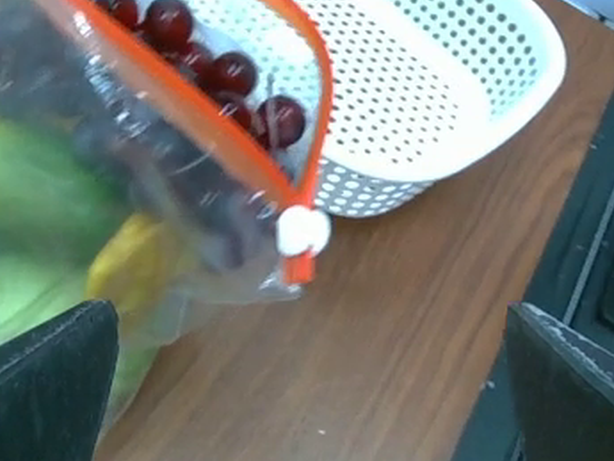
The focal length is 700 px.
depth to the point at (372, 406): 401 millimetres.
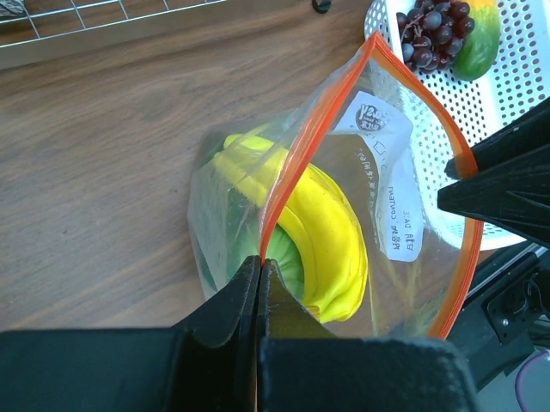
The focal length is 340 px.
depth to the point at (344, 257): 254 millimetres.
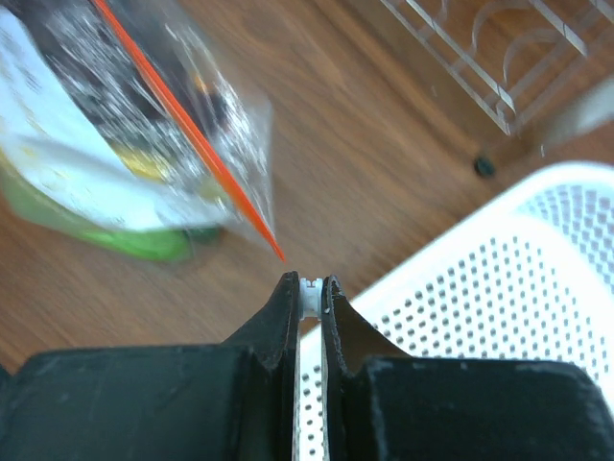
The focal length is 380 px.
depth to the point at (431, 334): 322 millimetres.
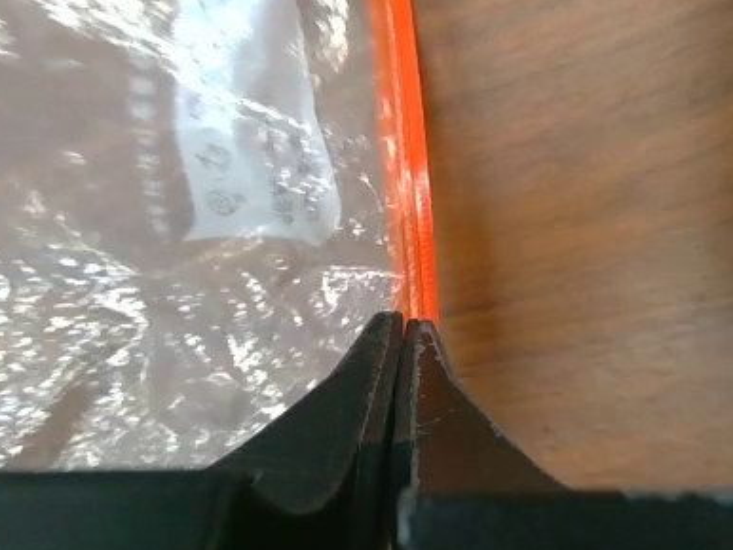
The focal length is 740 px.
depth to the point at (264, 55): 237 millimetres.
